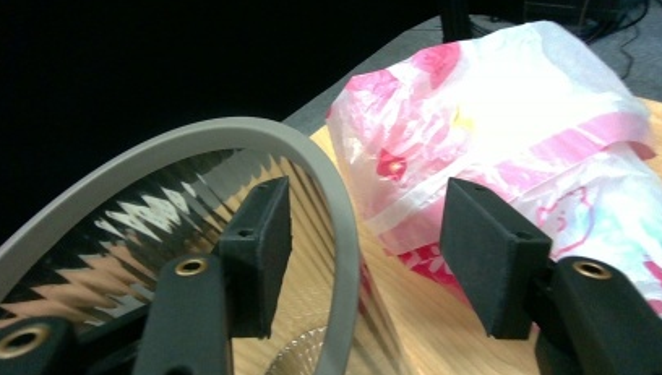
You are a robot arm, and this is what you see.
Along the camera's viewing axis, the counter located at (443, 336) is 0.322 m out.
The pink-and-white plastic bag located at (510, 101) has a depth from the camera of 0.269 m.
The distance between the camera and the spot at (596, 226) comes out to 0.224 m.
